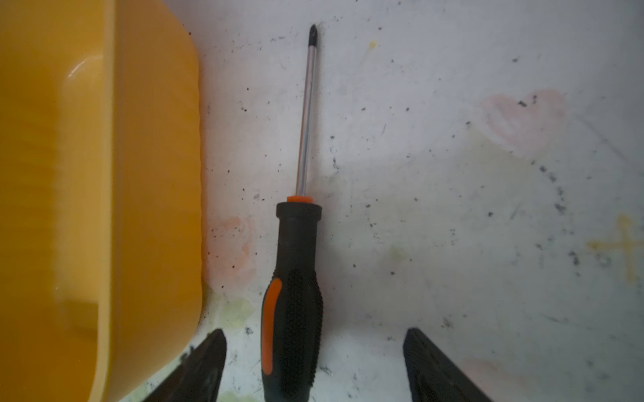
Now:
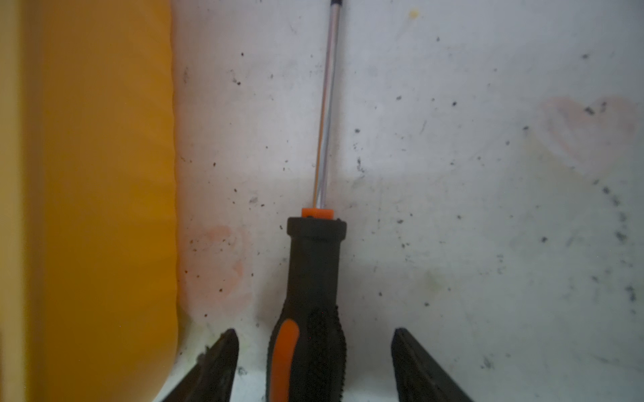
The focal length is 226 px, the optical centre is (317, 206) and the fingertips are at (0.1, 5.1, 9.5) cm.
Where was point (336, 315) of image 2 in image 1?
[314, 278]
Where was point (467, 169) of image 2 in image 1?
[420, 160]
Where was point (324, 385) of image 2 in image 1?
[299, 332]
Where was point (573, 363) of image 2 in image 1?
[525, 322]
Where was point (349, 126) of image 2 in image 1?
[326, 134]
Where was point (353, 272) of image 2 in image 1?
[332, 249]
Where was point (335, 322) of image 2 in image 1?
[312, 282]
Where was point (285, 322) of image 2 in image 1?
[272, 282]
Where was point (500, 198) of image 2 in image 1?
[451, 181]
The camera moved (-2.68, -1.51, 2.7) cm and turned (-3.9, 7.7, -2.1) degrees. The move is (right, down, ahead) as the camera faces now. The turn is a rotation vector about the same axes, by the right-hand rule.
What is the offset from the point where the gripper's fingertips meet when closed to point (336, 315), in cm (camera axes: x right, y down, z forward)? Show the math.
In image 1: (314, 278)
Lens distortion: small
With the camera's turn undone = (314, 278) rotated by (3.9, -7.7, 2.1) degrees = (281, 261)
Parallax in x = 281 − 336 = -55 px
Pixels from centre = 281 − 317 = -36 px
Depth = (focal length × move right − pixels from centre × move ahead) / parallax = (226 × (-2.68) − (-36) × 2.7) / (-55) = (-605.68 − (-97.2)) / (-55) = -508.48 / (-55) = 9.2 cm
Right of the camera ≈ 0.8 cm
Down from the camera ≈ 4.2 cm
Offset = (right, down, depth) − fingertips = (0.8, 4.2, 9.2) − (0.1, 5.1, 9.5) = (0.7, -0.9, -0.3) cm
If I closed now, would that point be between the fingertips? yes
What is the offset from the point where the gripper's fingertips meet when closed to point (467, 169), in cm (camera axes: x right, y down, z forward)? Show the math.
In image 1: (420, 160)
Lens distortion: small
With the camera's turn undone = (420, 160) rotated by (3.9, -7.7, 2.1) degrees = (388, 150)
Parallax in x = 388 − 467 = -79 px
Pixels from centre = 388 − 317 = 71 px
Depth = (focal length × move right − pixels from centre × move ahead) / parallax = (226 × (-2.68) − 71 × 2.7) / (-79) = (-605.68 − 191.7) / (-79) = -797.38 / (-79) = 10.1 cm
Right of the camera = (x − centre x) × depth / focal length = (467 − 317) × 10.1 / 226 = 6.7 cm
Down from the camera = (y − centre y) × depth / focal length = (169 − 206) × 10.1 / 226 = -1.7 cm
Offset = (right, down, depth) − fingertips = (6.7, -1.7, 10.1) − (0.1, 5.1, 9.5) = (6.6, -6.8, 0.6) cm
If I closed now, would that point be between the fingertips? no
